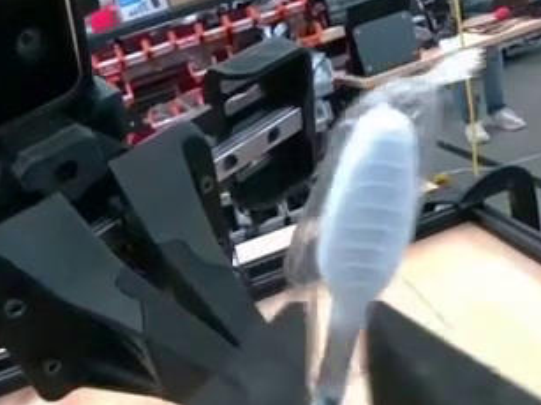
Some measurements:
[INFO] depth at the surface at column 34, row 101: 6.3 inches
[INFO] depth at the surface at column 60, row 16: 5.9 inches
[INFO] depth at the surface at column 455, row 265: 23.1 inches
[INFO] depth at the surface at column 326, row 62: 86.5 inches
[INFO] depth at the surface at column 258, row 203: 8.1 inches
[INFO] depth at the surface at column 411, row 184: 3.6 inches
